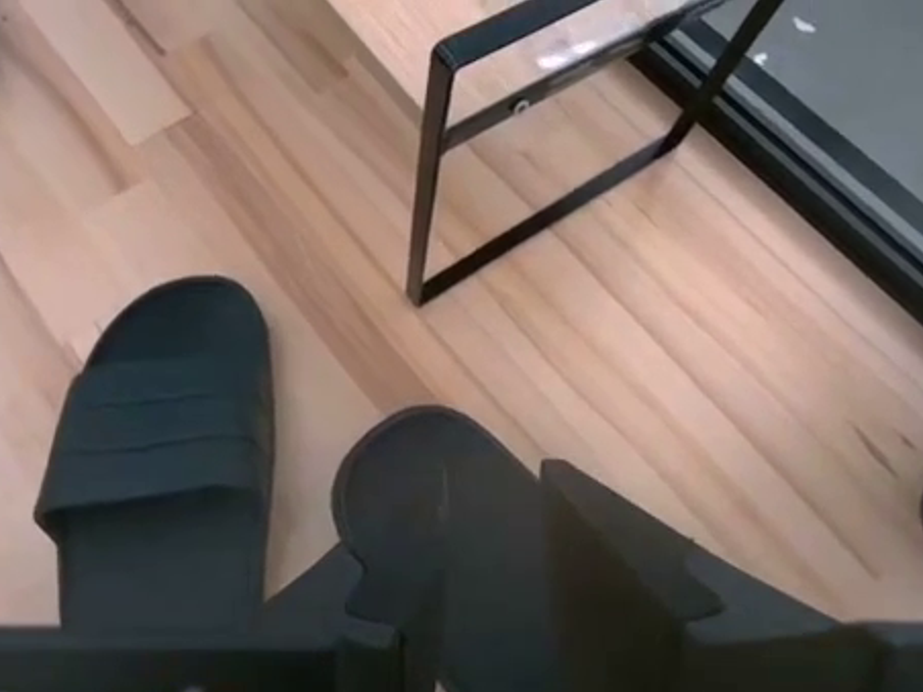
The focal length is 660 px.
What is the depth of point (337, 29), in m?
0.433
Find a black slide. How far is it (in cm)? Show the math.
Pixel: (154, 495)
Edges: (52, 454), (272, 454)
Size in pixels = 272 − 52 = 220 px
Actual size ≈ 8.8 cm
Depth = focal length × actual size / size in pixels = 660 × 8.8 / 220 = 26.4 cm
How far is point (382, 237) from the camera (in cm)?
37.5
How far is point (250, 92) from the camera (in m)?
0.411
